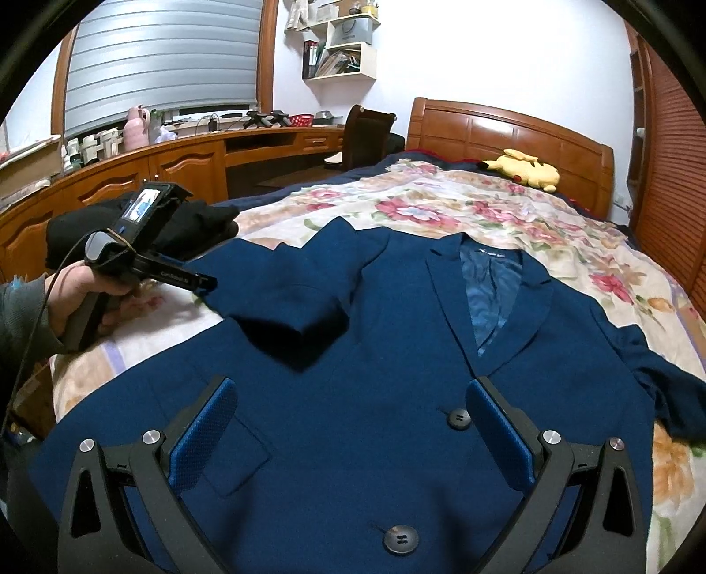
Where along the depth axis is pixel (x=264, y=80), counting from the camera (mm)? About 1765 mm.
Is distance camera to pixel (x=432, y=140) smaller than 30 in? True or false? False.
